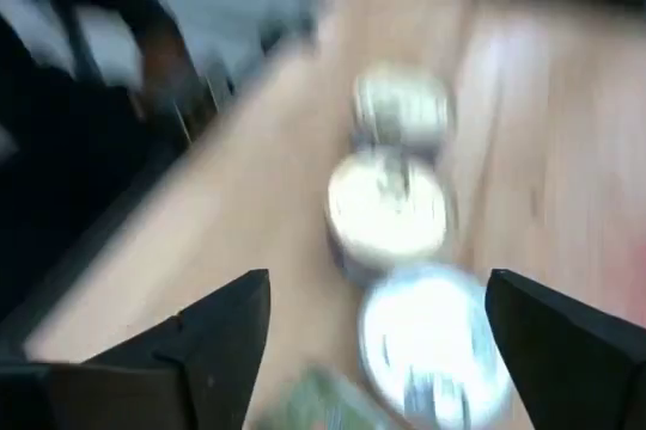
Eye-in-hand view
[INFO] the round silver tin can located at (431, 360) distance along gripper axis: 6.1 cm
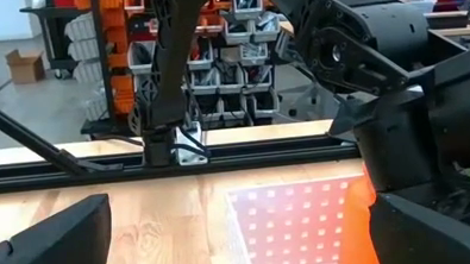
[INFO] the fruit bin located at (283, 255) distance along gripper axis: 27.9 cm
